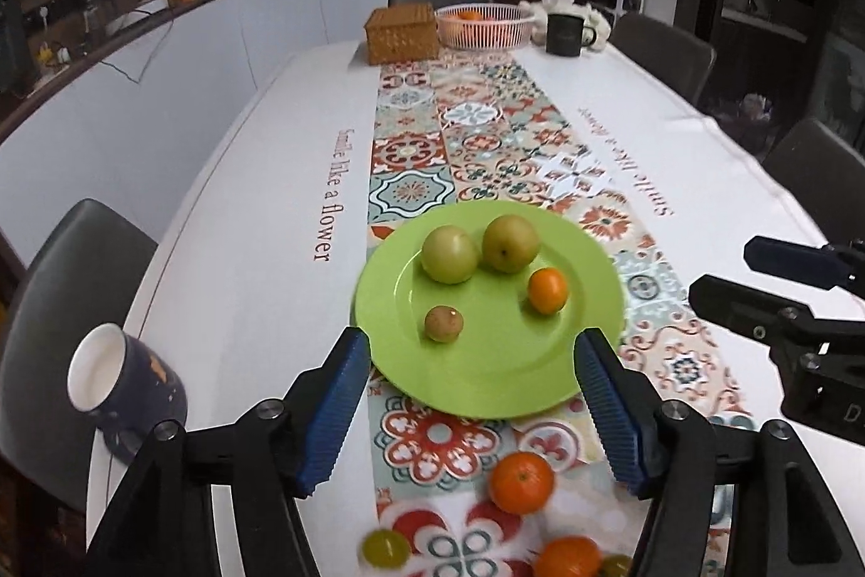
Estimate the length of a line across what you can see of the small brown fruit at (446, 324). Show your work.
Actual span ≈ 2.9 cm
Edge pixels: (423, 322), (463, 326)
Apparent span = √((463 − 423)² + (326 − 322)²) = 40 px
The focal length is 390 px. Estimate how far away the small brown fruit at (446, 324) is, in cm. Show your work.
Distance = focal length × actual span / apparent span = 390 × 2.9 / 40 = 28.3 cm
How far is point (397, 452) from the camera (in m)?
0.227
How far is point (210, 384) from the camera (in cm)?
25.3
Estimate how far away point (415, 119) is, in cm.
56.3
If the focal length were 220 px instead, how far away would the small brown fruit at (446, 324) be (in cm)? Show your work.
Distance = focal length × actual span / apparent span = 220 × 2.9 / 40 = 15.9 cm
